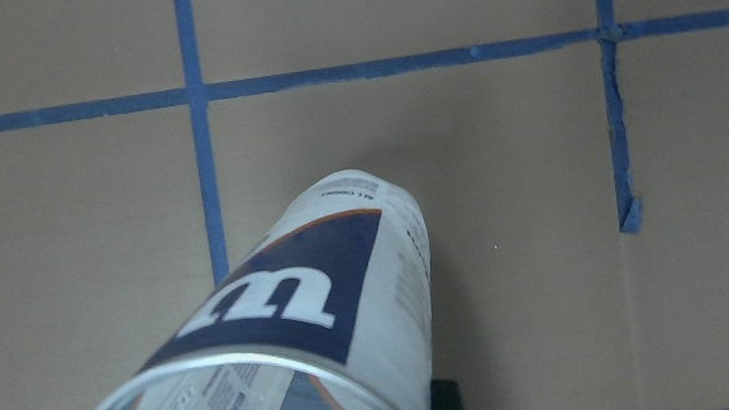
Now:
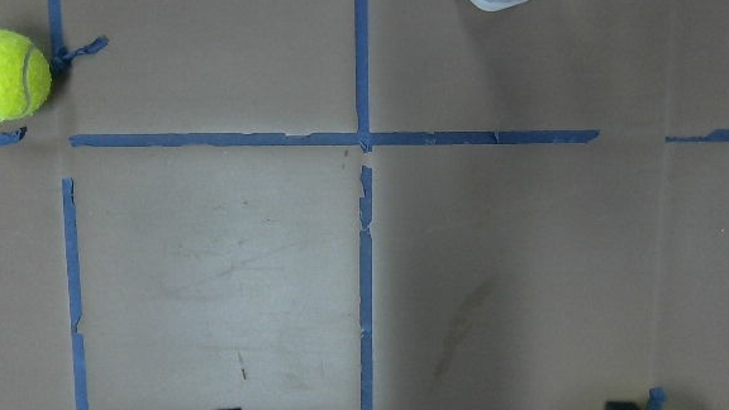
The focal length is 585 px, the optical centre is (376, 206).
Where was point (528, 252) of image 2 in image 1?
out of view
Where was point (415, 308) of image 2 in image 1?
out of view
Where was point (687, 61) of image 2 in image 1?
[655, 333]
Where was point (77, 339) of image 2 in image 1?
out of view
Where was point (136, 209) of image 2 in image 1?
out of view
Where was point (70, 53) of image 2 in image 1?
out of view
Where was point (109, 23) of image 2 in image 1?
out of view
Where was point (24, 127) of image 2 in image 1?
out of view
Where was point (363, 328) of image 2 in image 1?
out of view
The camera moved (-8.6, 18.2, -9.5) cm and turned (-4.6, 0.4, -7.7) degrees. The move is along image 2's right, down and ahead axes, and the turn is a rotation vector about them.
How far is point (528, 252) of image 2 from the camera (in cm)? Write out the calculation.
In image 1: out of view, so can't triangulate
Depth by eye ≈ 47.5 cm
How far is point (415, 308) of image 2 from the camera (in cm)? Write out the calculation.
In image 1: out of view, so can't triangulate
Depth by eye ≈ 48.2 cm
